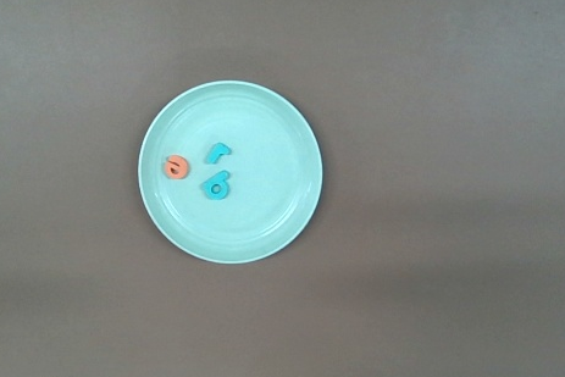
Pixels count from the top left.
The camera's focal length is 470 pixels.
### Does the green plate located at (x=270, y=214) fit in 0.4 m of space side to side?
yep

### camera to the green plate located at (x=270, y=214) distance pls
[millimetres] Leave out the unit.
539

